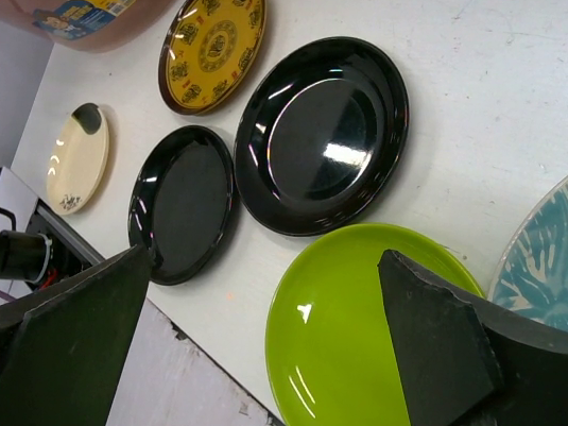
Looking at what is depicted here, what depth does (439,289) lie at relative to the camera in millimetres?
101

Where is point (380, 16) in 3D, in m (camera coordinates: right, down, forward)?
(0.071, -0.145, 0.305)

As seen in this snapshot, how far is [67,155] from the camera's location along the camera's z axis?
0.58 metres

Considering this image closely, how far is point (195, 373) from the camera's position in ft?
1.15

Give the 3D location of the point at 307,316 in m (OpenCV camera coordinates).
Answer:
(0.016, 0.071, 0.288)

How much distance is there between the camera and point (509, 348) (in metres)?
0.07

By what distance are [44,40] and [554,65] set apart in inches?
31.97

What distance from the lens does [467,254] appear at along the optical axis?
0.24 metres

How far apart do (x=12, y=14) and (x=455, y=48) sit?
494 millimetres

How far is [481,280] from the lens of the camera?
0.23m

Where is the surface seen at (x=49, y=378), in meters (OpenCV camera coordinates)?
(-0.049, 0.034, 0.085)

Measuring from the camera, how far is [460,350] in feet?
0.28

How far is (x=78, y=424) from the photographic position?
0.10 metres

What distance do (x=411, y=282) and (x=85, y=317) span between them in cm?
8.5

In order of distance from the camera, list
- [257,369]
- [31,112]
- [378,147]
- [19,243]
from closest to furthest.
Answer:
[378,147]
[257,369]
[19,243]
[31,112]

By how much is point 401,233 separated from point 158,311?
25.8 centimetres

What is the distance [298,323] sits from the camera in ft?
0.95

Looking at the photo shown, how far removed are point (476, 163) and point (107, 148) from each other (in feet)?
1.39

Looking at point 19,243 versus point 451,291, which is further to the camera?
point 19,243

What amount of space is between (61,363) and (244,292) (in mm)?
249

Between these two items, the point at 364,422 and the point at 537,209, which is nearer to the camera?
the point at 537,209

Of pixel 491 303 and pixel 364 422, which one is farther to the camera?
pixel 364 422

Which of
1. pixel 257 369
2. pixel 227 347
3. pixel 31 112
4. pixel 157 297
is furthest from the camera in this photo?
pixel 31 112
